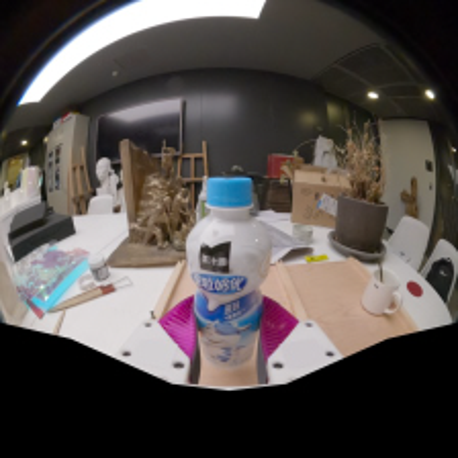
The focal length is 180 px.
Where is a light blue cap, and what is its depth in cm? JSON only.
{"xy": [230, 193], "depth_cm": 9.2}
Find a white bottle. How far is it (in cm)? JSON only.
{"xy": [227, 277], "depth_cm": 9.3}
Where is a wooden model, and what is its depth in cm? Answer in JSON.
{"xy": [148, 215], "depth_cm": 54.4}
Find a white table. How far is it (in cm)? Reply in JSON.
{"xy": [123, 328], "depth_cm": 25.6}
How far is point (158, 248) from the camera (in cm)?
53.0
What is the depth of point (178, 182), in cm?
71.1
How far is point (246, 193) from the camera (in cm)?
9.5
